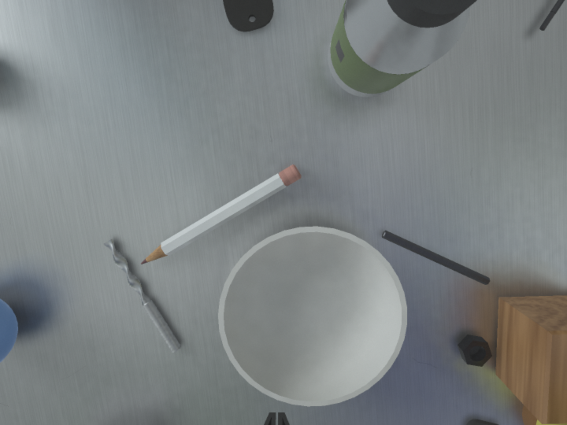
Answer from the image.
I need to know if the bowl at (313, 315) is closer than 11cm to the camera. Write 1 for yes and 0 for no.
0
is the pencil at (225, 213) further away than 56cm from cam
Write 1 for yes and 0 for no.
0
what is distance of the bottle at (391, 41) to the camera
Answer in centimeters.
14.5
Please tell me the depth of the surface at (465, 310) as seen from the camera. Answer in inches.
10.1
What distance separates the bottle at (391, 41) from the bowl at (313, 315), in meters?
0.167
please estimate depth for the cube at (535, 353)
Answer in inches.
8.5
